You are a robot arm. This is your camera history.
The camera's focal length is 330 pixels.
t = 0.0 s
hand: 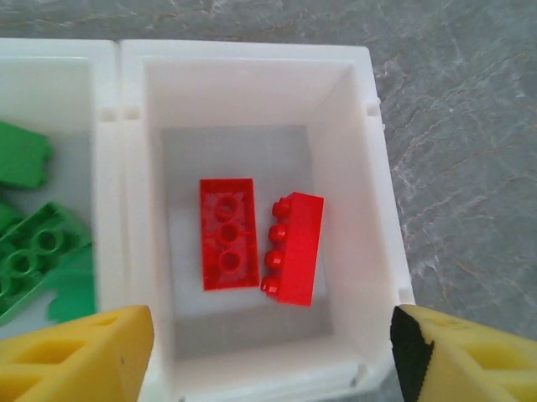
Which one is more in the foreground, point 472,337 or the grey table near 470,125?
Point 472,337.

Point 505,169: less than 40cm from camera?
Yep.

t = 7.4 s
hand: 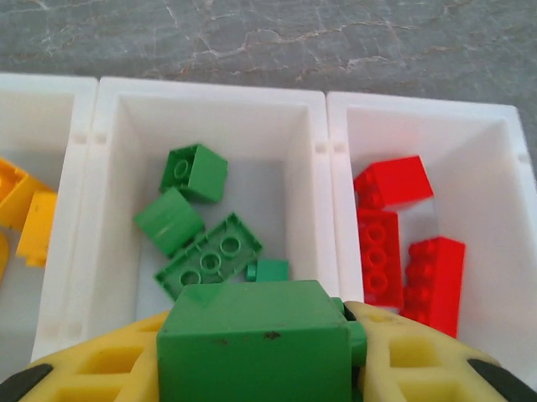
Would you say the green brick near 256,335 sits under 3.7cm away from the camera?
Nope.

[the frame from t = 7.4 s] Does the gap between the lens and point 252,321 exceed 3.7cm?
Yep.

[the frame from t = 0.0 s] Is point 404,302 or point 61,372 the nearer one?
Point 61,372.

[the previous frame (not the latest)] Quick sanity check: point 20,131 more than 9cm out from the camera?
Yep.

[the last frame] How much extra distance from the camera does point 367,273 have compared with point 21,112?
3.9cm.

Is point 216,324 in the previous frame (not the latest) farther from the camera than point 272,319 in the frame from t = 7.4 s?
Yep.

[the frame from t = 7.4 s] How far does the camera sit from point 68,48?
26.0cm.

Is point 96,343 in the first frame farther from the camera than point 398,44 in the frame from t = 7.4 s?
Nope.

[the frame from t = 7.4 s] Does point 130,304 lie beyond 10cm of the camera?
Yep.

